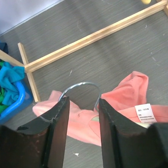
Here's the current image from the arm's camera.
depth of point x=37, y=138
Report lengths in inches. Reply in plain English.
Point x=37, y=138 is at a depth of 2.1 inches.

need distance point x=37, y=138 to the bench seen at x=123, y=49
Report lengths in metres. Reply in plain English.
Point x=37, y=138 and the bench seen at x=123, y=49 sit about 0.554 metres from each other.

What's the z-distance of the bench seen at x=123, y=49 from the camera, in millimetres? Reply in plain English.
Looking through the camera, the bench seen at x=123, y=49 is about 560 millimetres away.

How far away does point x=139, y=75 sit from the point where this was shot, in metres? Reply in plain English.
Along the camera's viewing axis, point x=139, y=75 is 0.492 metres out.

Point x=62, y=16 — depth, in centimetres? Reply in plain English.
The distance from the camera to point x=62, y=16 is 64.4 centimetres.

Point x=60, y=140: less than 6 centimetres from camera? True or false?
False.

